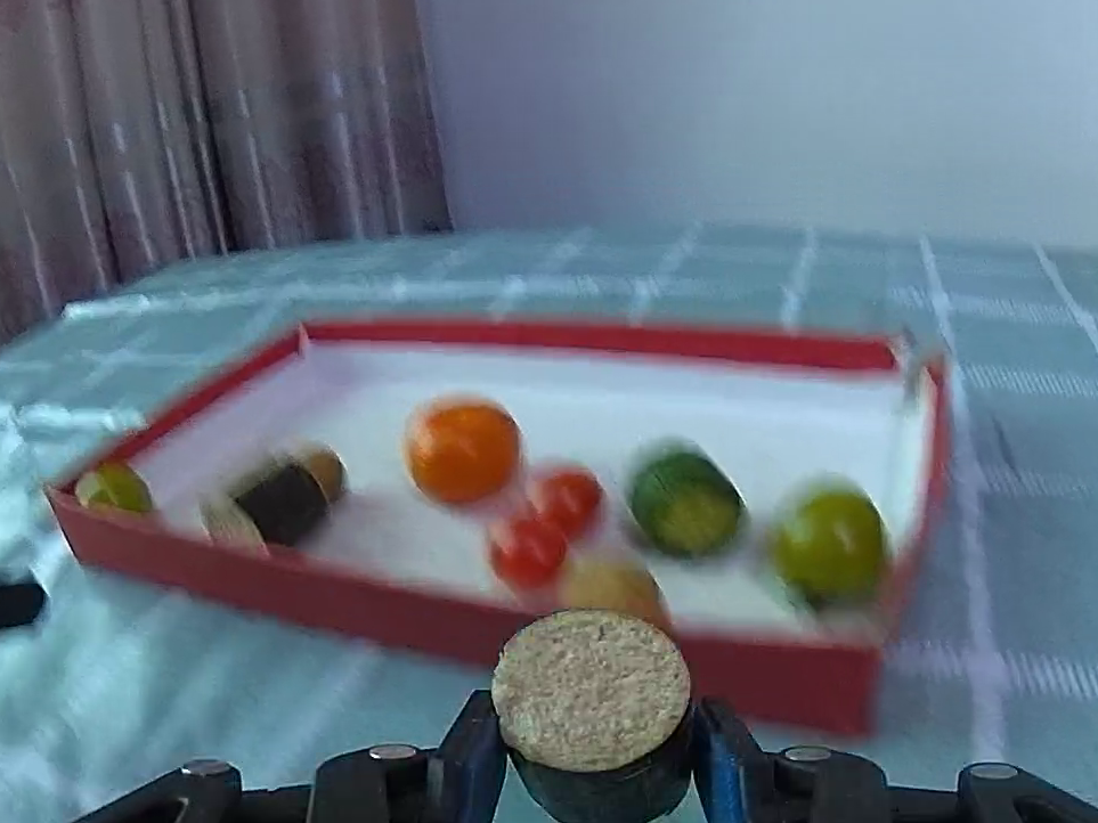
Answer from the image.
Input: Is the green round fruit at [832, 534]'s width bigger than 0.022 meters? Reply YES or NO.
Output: YES
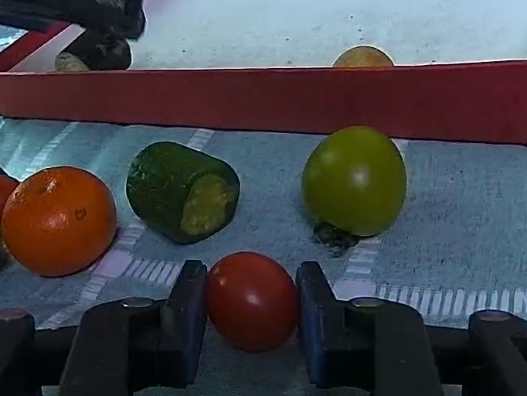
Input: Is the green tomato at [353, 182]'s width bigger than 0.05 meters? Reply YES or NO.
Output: NO
